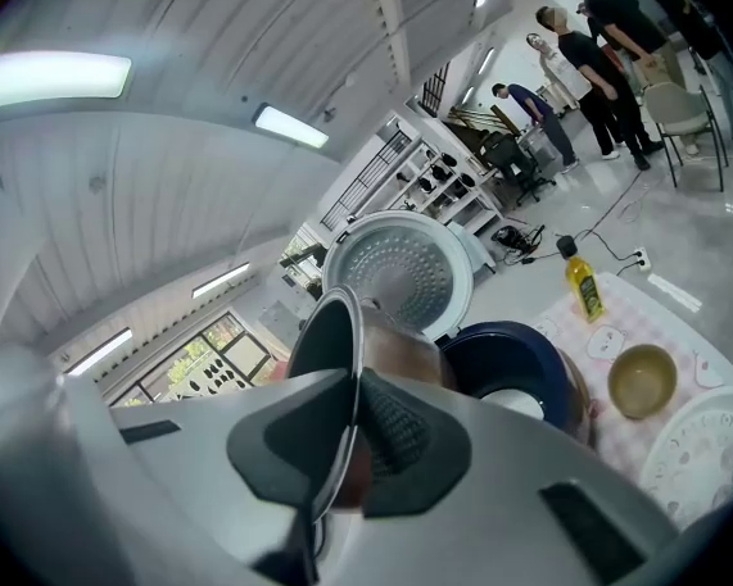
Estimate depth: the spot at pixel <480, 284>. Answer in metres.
2.01 metres
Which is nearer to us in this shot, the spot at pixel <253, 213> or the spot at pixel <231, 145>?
The spot at pixel <231, 145>
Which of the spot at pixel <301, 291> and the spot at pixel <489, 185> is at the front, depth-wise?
The spot at pixel <489, 185>
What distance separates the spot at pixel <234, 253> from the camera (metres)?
2.77 metres
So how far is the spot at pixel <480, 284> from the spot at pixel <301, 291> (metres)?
4.42 metres
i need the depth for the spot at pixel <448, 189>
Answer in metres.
2.90 metres
